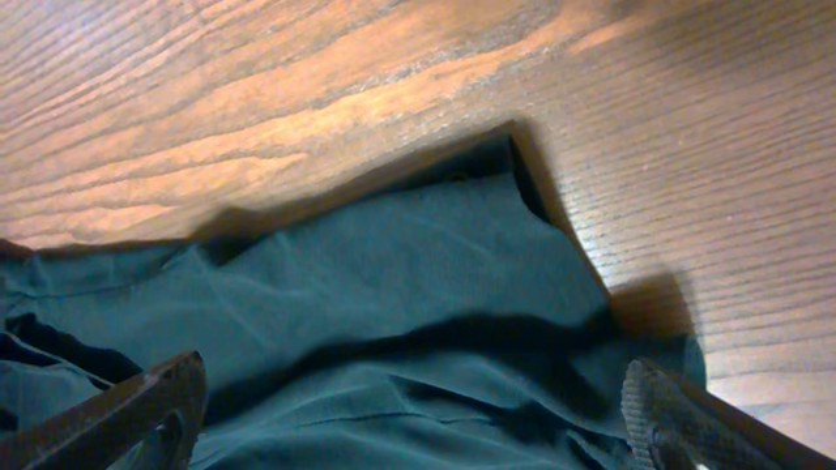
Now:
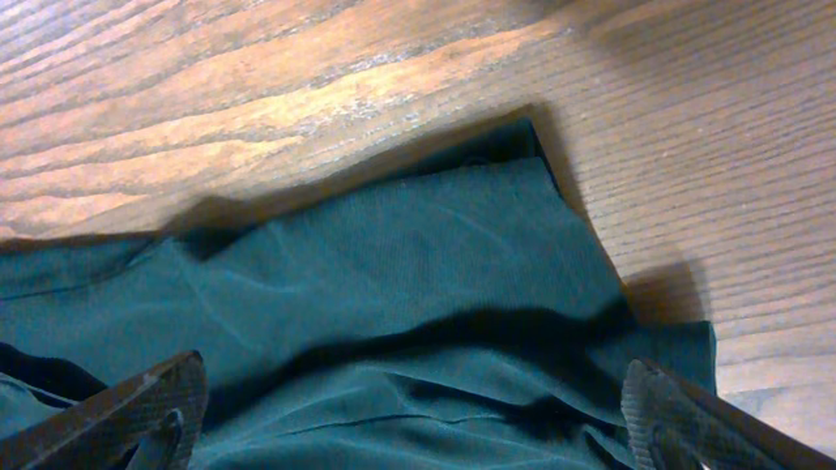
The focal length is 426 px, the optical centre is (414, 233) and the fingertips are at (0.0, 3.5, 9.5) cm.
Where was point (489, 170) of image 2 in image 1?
[465, 186]
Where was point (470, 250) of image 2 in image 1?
[457, 259]
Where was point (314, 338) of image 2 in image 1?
[320, 338]
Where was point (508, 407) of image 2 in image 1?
[497, 410]
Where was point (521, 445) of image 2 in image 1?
[509, 447]
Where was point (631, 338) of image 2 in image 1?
[613, 349]
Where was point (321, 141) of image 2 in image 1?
[324, 158]
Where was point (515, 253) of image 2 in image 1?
[500, 263]
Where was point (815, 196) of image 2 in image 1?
[805, 208]
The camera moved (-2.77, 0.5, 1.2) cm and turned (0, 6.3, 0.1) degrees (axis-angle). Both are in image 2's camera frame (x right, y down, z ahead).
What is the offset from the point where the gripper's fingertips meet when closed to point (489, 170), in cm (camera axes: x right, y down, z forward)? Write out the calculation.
In image 1: (465, 186)
Lens distortion: small
Without the rotation = (465, 186) rotated by (0, -6.3, -0.1) degrees = (418, 186)
Parallax in x = 418 - 489 = -71 px
Pixels from centre = 418 - 414 = 4 px
Depth = (focal length * move right - pixels from centre * move ahead) / parallax = (426 * (-2.77) - 4 * 1.2) / (-71) = (-1180.02 - 4.8) / (-71) = -1184.82 / (-71) = 16.7 cm
Right of the camera = (x - centre x) * depth / focal length = (489 - 414) * 16.7 / 426 = 2.9 cm
Down from the camera = (y - centre y) * depth / focal length = (170 - 233) * 16.7 / 426 = -2.5 cm
Offset = (right, down, depth) - fingertips = (2.9, -2.5, 16.7) - (0.0, 3.5, 9.5) = (2.9, -6.0, 7.2) cm
Between the fingers? no
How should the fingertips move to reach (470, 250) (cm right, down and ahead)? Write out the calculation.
In image 1: (457, 259)
Lens distortion: small
Without the rotation = (457, 259) rotated by (0, -6.3, -0.1) degrees = (410, 259)
Parallax in x = 410 - 470 = -60 px
Pixels from centre = 410 - 414 = -4 px
Depth = (focal length * move right - pixels from centre * move ahead) / parallax = (426 * (-2.77) - (-4) * 1.2) / (-60) = (-1180.02 - (-4.8)) / (-60) = -1175.22 / (-60) = 19.6 cm
Right of the camera = (x - centre x) * depth / focal length = (470 - 414) * 19.6 / 426 = 2.6 cm
Down from the camera = (y - centre y) * depth / focal length = (250 - 233) * 19.6 / 426 = 0.8 cm
Offset = (right, down, depth) - fingertips = (2.6, 0.8, 19.6) - (0.0, 3.5, 9.5) = (2.6, -2.7, 10.1) cm
Between the fingers? no
